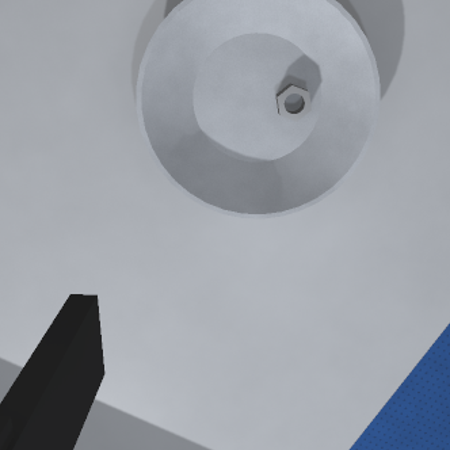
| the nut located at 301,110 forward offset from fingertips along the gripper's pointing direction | 0.205 m. |
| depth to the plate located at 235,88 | 0.320 m. |
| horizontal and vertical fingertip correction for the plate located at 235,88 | 0.027 m left, then 0.024 m up. |
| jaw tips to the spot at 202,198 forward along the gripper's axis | 0.189 m. |
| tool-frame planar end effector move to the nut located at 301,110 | 0.013 m right, then 0.012 m up. |
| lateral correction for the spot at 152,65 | Left. |
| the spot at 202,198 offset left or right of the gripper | 0.046 m left. |
